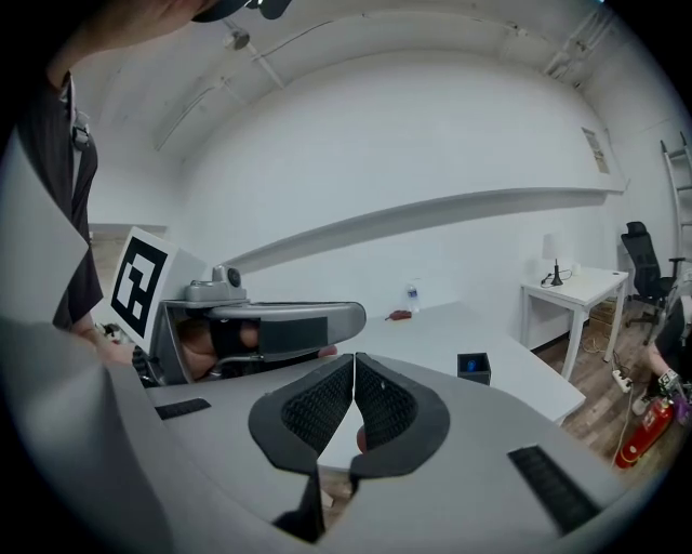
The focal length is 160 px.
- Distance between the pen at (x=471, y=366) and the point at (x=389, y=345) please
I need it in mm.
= 455
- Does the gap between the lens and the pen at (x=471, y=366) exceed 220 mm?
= Yes
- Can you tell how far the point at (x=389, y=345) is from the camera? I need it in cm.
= 73.3
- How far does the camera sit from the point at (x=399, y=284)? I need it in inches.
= 42.0
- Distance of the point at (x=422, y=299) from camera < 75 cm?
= No
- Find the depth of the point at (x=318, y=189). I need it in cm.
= 94.4
